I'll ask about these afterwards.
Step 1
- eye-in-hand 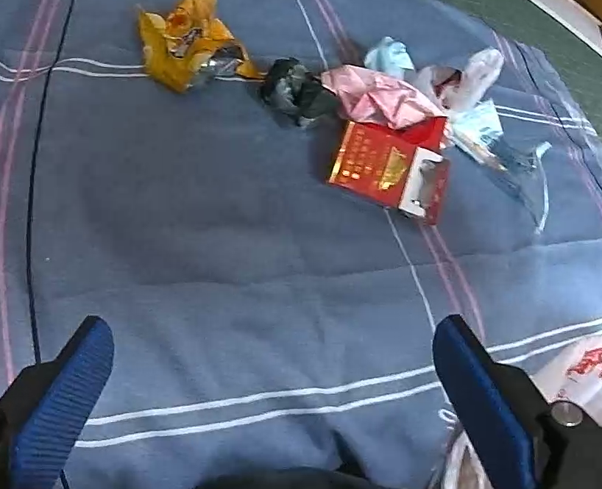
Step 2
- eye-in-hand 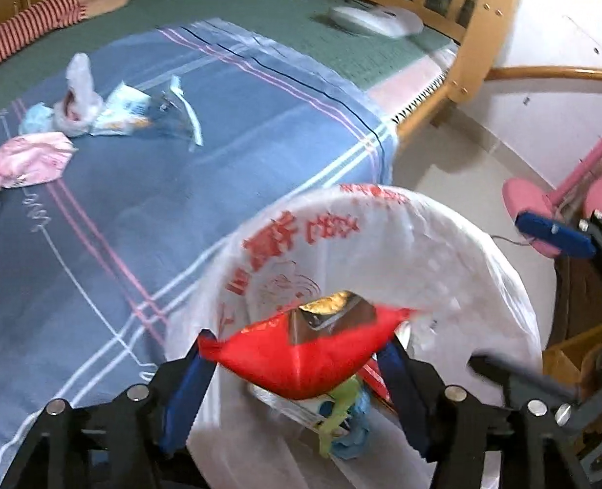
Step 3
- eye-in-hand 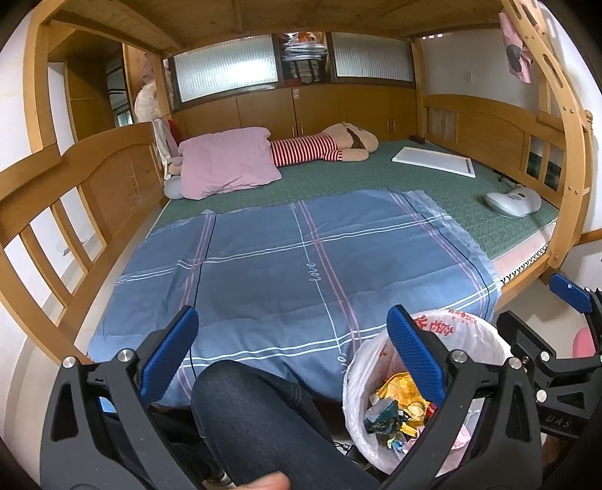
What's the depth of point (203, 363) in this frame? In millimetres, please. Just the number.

358

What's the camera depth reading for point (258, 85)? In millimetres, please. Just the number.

1337

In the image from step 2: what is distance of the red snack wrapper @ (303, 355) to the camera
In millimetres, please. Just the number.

96

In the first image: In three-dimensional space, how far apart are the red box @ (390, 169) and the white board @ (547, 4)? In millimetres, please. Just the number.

1082

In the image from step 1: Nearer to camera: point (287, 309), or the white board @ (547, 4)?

point (287, 309)

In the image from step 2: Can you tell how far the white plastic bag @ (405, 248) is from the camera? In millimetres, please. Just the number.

278

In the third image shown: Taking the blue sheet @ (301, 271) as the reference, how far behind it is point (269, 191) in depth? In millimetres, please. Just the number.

439

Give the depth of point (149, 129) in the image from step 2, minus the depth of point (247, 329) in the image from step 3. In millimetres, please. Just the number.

-102

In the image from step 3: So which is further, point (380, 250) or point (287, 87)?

point (287, 87)

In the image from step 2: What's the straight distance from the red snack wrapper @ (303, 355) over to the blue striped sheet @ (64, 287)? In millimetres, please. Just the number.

233

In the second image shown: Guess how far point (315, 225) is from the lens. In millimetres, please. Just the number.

242

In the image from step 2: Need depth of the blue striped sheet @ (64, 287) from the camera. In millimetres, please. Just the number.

201

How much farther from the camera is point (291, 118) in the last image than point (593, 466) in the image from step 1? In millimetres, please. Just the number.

1397

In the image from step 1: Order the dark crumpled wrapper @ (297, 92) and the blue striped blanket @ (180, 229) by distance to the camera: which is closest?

blue striped blanket

